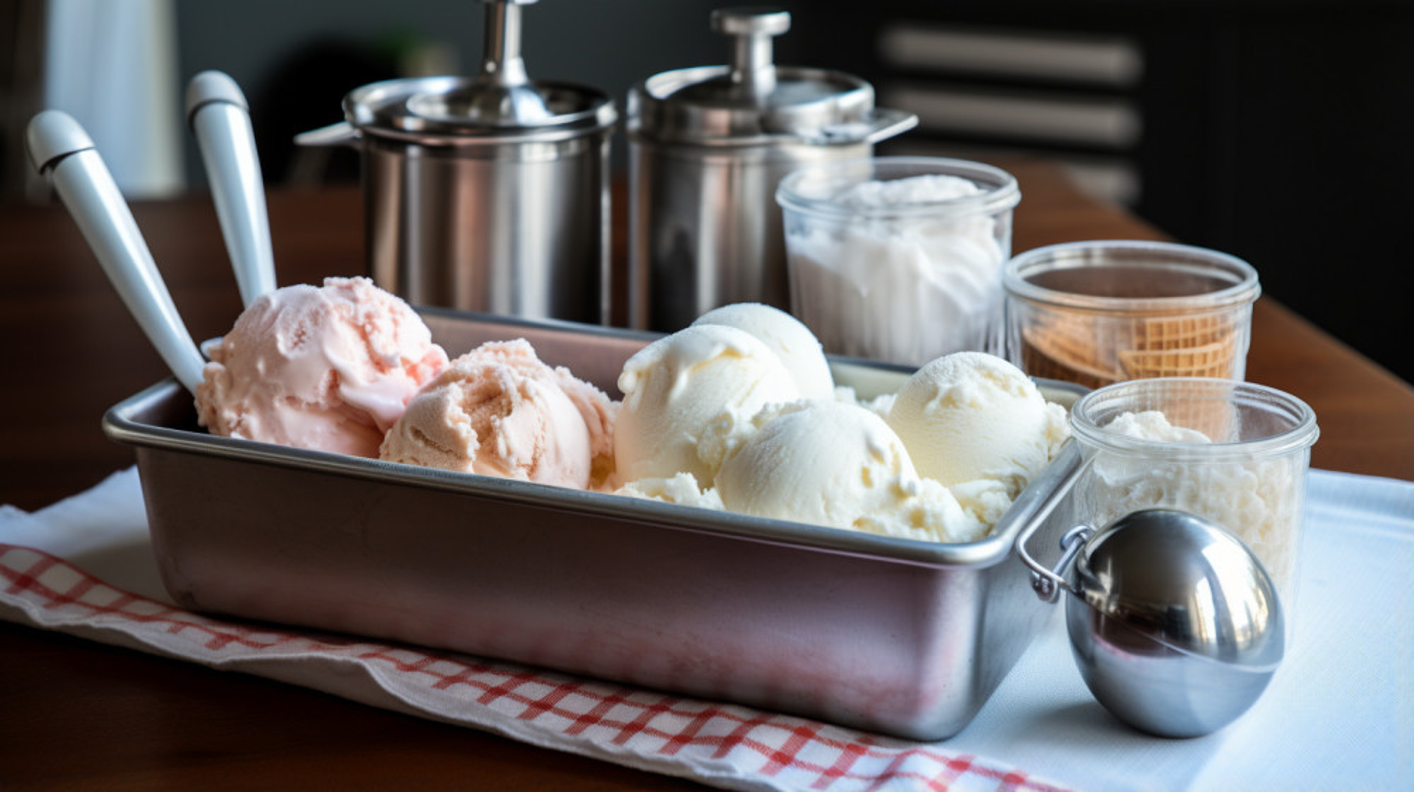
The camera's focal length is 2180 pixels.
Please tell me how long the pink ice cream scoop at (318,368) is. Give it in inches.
approximately 2.9 in
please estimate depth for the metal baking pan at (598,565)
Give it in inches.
approximately 22.9 in
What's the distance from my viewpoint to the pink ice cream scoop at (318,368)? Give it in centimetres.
approximately 65.2 cm
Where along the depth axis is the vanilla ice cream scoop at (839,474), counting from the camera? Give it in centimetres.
approximately 58.6 cm
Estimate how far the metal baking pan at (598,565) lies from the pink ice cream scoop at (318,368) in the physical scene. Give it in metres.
approximately 0.124 m
